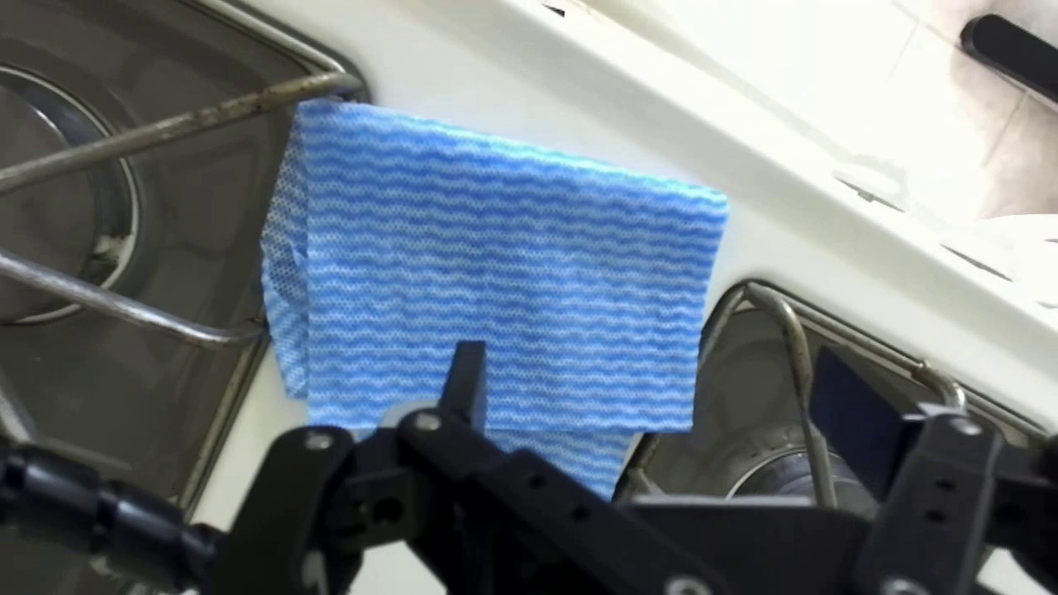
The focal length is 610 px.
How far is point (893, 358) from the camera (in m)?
0.299
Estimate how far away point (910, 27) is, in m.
1.168
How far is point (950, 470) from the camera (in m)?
0.095
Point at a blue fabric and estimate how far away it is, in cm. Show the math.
Location: (505, 273)
Opposite edges: (261, 246), (696, 352)
Size in the image = sqrt((696 - 261)^2 + (352 - 246)^2) = 448 px
Real size: about 18.6 cm
Distance from the camera = focal length * real size / size in the image = 610 * 18.6 / 448 = 25.3 cm
